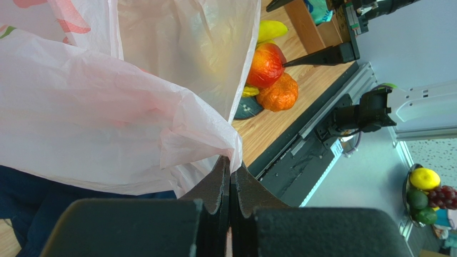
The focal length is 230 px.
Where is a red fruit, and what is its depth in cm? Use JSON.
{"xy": [267, 69], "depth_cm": 35.2}
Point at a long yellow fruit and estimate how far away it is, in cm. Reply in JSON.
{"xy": [273, 29], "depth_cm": 40.7}
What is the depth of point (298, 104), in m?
0.559
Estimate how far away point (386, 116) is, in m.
0.487
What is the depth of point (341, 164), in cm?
62.2
